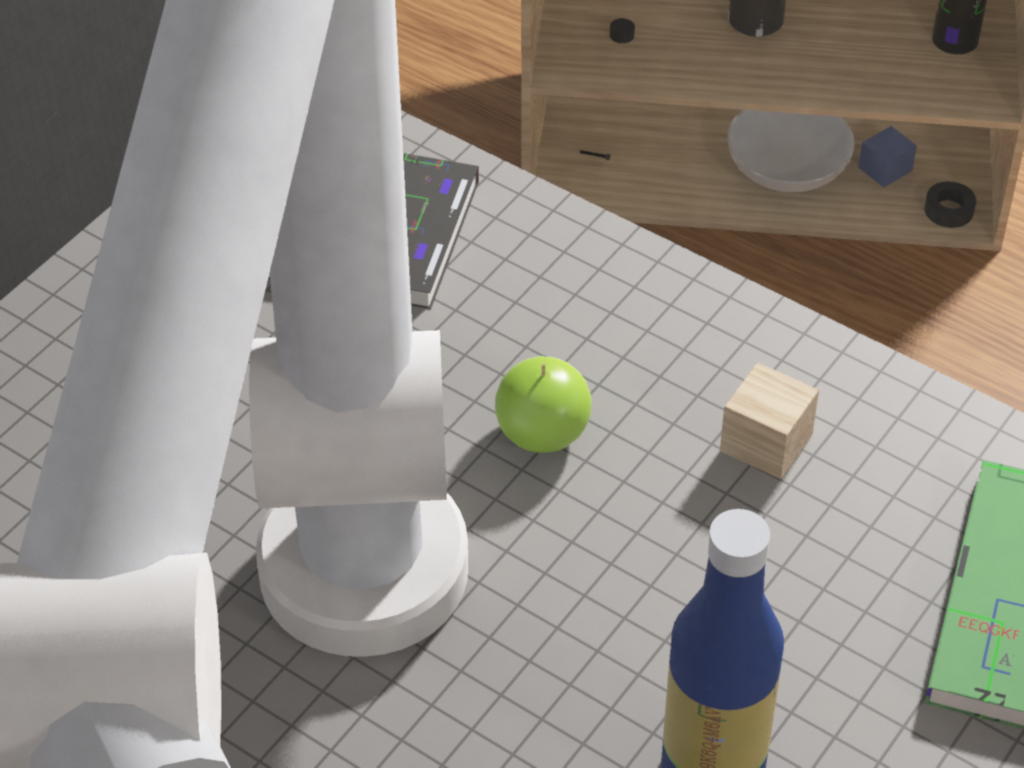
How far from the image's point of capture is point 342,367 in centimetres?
123.3

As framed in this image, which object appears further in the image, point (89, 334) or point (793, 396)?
point (793, 396)

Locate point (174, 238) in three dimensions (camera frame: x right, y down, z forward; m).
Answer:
(-0.145, -0.062, 0.975)

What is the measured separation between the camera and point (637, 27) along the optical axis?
2536 millimetres

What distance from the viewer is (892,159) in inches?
102.47

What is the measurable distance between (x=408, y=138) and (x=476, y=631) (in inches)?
17.36

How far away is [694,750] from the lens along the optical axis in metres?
1.245

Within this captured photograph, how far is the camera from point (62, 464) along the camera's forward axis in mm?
951

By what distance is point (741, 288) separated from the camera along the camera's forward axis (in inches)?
61.67

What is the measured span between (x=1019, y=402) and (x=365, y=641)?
1.253 meters

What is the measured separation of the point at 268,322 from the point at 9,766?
26.15 inches

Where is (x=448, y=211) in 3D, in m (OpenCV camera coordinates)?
(-0.045, -0.121, 1.593)

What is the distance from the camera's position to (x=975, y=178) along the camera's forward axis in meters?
2.639

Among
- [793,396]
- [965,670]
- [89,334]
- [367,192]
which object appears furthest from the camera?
[793,396]

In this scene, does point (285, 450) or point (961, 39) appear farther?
point (961, 39)

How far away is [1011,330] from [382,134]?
1464mm

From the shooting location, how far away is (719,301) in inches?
61.35
